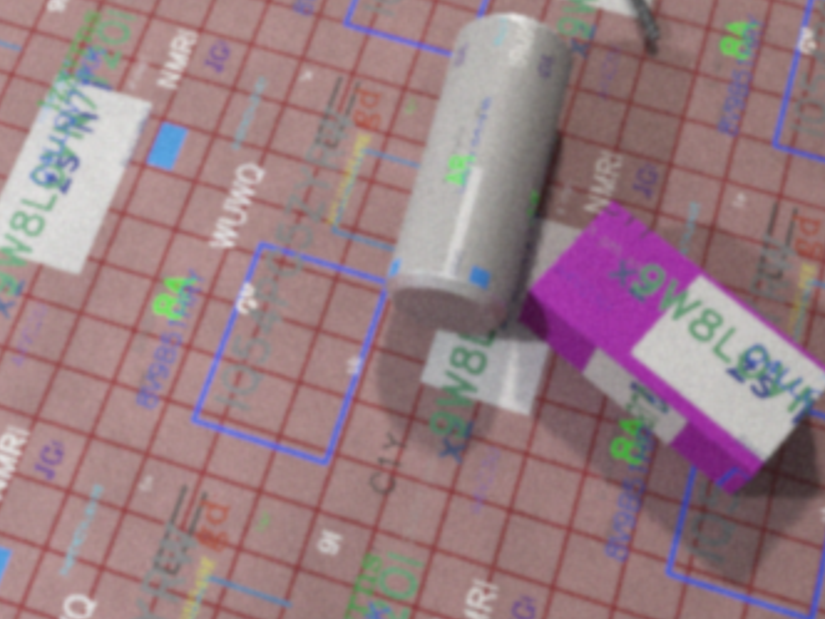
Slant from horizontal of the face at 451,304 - 89°
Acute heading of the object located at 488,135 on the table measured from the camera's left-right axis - 75°
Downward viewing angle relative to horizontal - 68°
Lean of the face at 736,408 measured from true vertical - 90°
